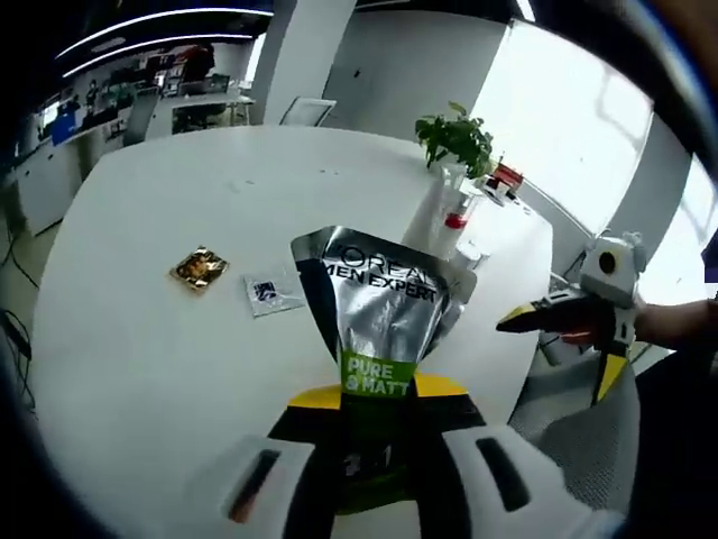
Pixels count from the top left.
Not the pixel distance, the real one: how far is the spot at x=348, y=302 from the spot at x=367, y=219?

About 36.9 cm.

Does the spot at x=285, y=231 appear closer to the camera than the spot at x=460, y=110 in this picture? Answer yes or no.

Yes.

the depth at the spot at x=348, y=302?

About 10.3 cm.

What's the camera depth reading for the spot at x=195, y=120?

About 212.5 cm.

how far away is the spot at x=171, y=347 from the spot at x=285, y=231

About 24.0 cm.

distance from camera to the spot at x=171, y=347?

About 16.9 cm.

How far away from the viewer does the spot at x=516, y=149 sit?

About 181.1 cm.

